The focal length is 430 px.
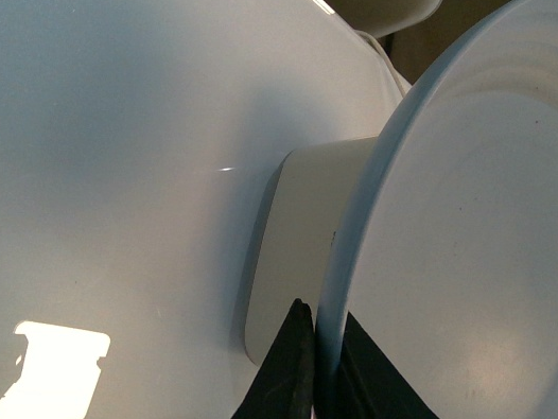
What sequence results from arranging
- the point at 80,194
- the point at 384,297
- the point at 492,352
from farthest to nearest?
the point at 80,194
the point at 492,352
the point at 384,297

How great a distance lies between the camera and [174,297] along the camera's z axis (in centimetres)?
38.2

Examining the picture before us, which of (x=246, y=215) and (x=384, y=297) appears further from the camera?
(x=246, y=215)

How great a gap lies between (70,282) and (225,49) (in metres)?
0.273

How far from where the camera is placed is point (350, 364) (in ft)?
0.260

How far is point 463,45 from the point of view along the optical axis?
0.095 metres

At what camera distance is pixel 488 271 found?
14.4 centimetres

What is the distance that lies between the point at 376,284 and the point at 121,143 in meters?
0.309

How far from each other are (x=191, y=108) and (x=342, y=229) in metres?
0.355

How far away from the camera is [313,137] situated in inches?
19.95

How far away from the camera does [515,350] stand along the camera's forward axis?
15.7 cm

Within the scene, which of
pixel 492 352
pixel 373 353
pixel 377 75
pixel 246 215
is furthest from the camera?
pixel 377 75

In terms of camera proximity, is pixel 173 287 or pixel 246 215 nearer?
pixel 173 287

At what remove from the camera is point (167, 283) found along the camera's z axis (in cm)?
37.9

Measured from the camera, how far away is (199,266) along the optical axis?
1.314 feet

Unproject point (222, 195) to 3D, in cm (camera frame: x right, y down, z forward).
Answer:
(-5.7, -1.4, 42.4)

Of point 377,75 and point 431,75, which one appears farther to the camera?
point 377,75

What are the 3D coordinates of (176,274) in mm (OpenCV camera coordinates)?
(-94, 59, 386)

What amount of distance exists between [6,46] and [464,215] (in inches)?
13.56

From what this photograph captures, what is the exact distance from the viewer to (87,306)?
13.24 inches

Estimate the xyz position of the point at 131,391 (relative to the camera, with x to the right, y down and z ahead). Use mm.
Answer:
(-125, 154, 351)

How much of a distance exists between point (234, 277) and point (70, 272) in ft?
0.504

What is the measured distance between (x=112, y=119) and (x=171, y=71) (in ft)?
0.255
